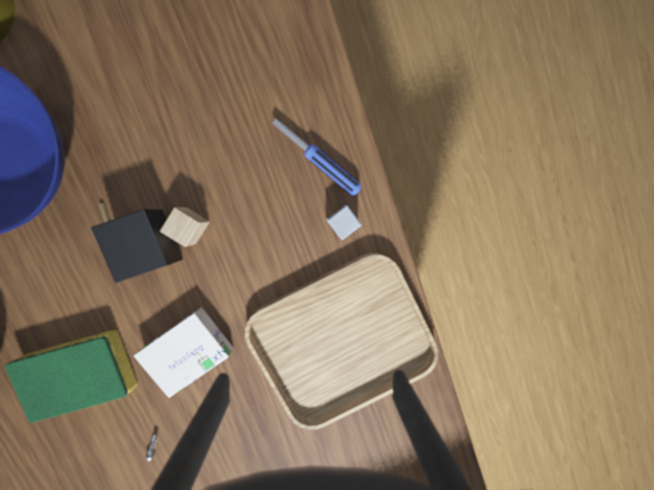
the box @ (184, 352) distance from viewpoint (m) = 0.334
the sponge @ (72, 376) distance from the bolt @ (151, 448) (m) = 0.128
distance camera to the tray @ (341, 341) (m) = 0.360
camera-to-cube @ (343, 222) distance (m) = 0.319
distance from camera to the sponge @ (72, 376) (m) = 0.330
the bolt @ (151, 448)-the block @ (136, 244) closer to camera = block
